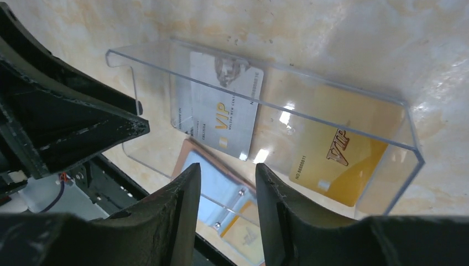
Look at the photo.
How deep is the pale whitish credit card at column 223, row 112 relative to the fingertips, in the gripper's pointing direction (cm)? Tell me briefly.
Roughly 7.6 centimetres ahead of the tips.
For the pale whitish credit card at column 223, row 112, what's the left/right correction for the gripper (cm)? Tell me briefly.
Estimate: 0.6 centimetres to the left.
